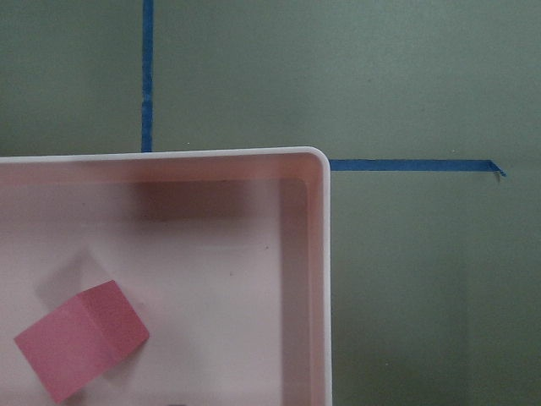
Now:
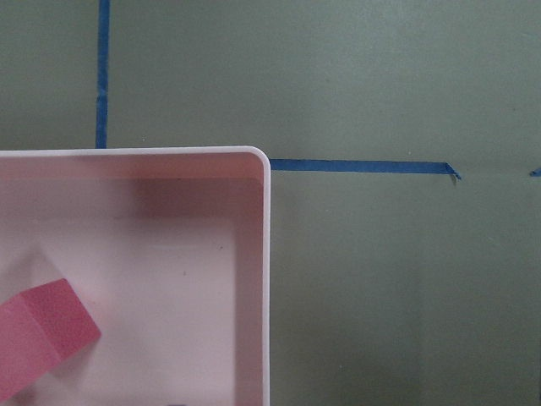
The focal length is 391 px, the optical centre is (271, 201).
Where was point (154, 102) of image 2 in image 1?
[198, 106]
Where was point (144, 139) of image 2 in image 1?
[188, 142]
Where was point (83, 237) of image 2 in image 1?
[130, 239]
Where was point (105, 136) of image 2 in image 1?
[150, 140]
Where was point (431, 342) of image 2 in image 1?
[478, 339]
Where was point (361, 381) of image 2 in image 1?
[408, 378]
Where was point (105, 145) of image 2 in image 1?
[150, 149]
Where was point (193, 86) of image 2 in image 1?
[237, 89]
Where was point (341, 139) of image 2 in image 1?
[384, 138]
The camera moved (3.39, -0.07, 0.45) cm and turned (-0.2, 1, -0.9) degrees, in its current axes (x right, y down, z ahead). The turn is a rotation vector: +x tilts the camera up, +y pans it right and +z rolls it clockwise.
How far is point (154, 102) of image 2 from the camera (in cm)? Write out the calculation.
Match in image 1: (198, 106)
Lens distortion: small
With the camera's turn undone = (198, 106) rotated by (0.2, -1, 0.9) degrees = (192, 103)
Shift in x = 192 - 154 = 38 px
Pixels from centre = 192 - 271 = -79 px
Depth = (focal length * move right - pixels from centre * move ahead) / shift = (391 * 3.39 - (-79) * 0.45) / 38 = (1325.49 - (-35.55)) / 38 = 1361.04 / 38 = 35.8 cm
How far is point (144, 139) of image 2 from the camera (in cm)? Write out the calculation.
Match in image 1: (188, 142)
Lens distortion: small
With the camera's turn undone = (188, 142) rotated by (0.2, -1, 0.9) degrees = (182, 139)
Shift in x = 182 - 144 = 38 px
Pixels from centre = 182 - 271 = -89 px
Depth = (focal length * move right - pixels from centre * move ahead) / shift = (391 * 3.39 - (-89) * 0.45) / 38 = (1325.49 - (-40.05)) / 38 = 1365.54 / 38 = 35.9 cm
